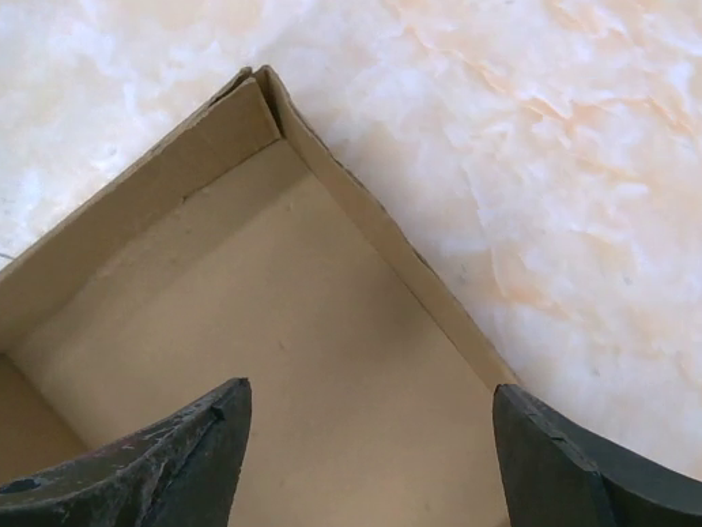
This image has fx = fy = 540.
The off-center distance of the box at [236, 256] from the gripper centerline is 6.8cm left.
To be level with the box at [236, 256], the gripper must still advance 11.9cm.
